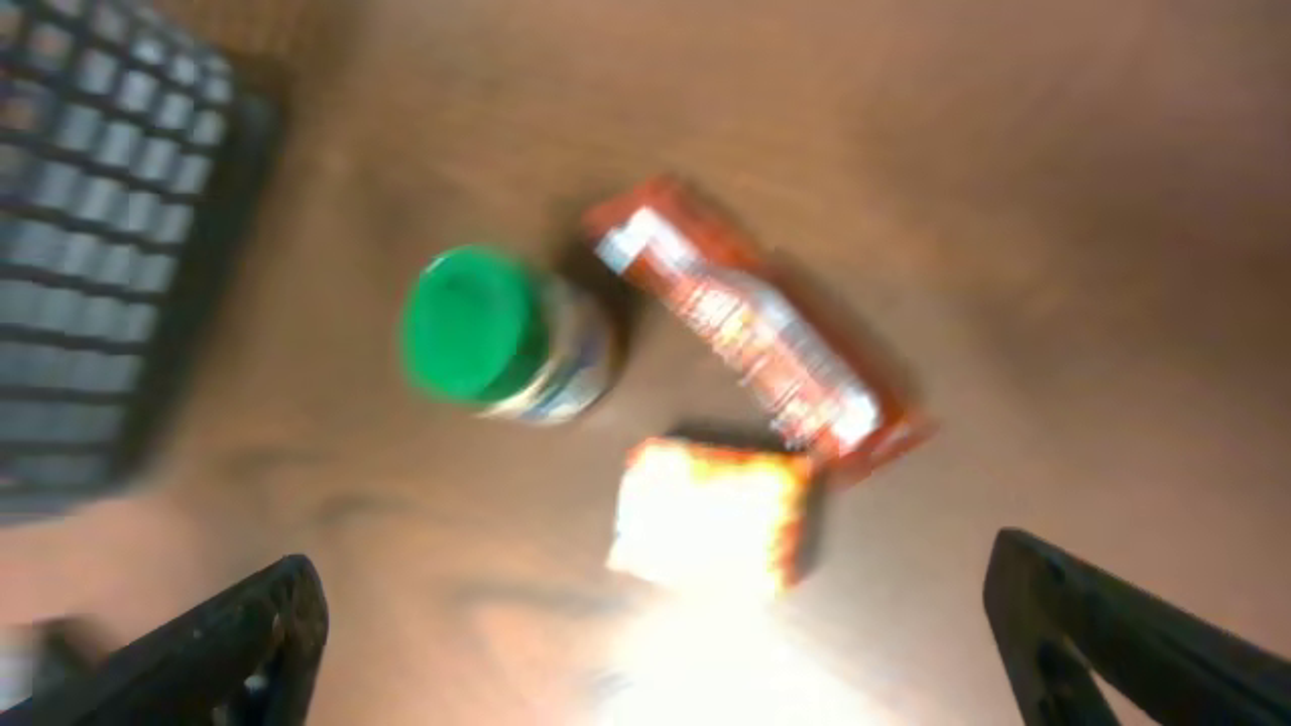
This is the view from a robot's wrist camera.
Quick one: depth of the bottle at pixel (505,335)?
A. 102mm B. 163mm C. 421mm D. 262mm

D

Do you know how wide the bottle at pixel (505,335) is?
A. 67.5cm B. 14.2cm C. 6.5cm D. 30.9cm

C

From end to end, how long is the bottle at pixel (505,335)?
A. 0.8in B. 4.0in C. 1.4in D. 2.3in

B

